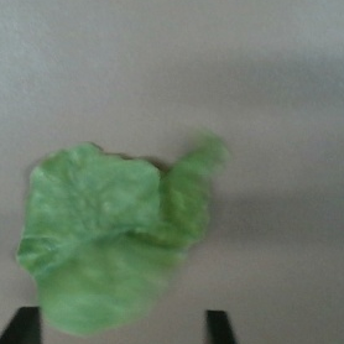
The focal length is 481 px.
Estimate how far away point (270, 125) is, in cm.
29.6
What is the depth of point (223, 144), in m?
0.30
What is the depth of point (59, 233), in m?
0.30
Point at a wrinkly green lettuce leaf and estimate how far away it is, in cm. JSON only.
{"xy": [111, 237], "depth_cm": 30.0}
